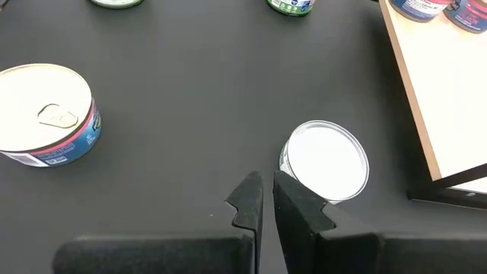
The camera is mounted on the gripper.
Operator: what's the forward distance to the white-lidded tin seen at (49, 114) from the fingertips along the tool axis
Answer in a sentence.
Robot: The fingertips would come level with the white-lidded tin seen at (49, 114) after a forward move of 3.9 in.
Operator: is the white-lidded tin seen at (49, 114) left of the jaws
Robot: Yes
